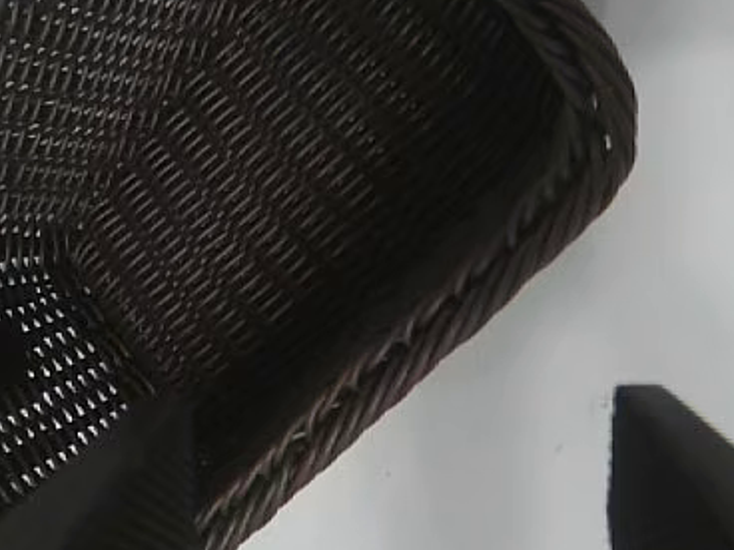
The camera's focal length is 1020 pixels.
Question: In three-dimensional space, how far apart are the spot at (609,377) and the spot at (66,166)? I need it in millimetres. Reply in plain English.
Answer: The vector from the spot at (609,377) to the spot at (66,166) has a length of 210 millimeters.

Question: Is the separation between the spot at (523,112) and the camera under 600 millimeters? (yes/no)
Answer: yes

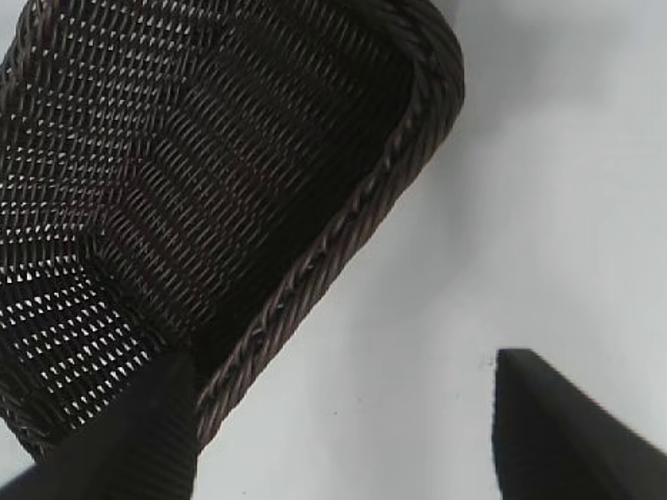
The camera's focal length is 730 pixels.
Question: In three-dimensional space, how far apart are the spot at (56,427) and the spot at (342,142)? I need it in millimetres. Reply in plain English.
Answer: The vector from the spot at (56,427) to the spot at (342,142) has a length of 188 millimeters.

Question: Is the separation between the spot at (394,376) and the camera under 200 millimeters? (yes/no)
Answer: no

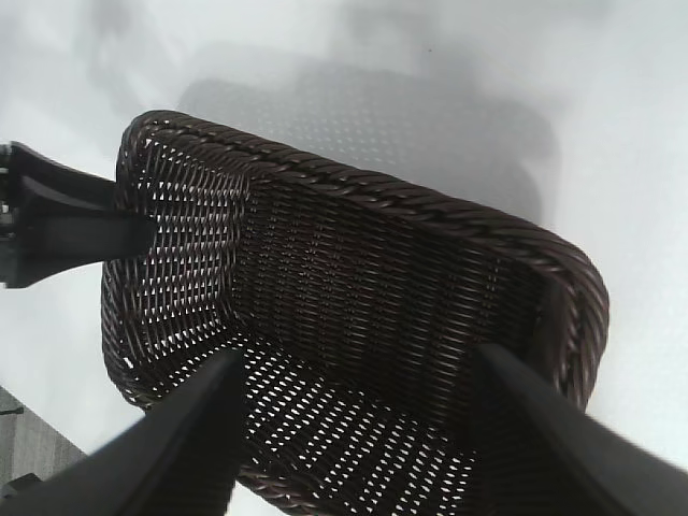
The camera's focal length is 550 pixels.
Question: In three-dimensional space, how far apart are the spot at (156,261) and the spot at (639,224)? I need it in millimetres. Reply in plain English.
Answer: The vector from the spot at (156,261) to the spot at (639,224) has a length of 282 millimeters.

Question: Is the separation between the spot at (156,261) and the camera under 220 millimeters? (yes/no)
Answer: no

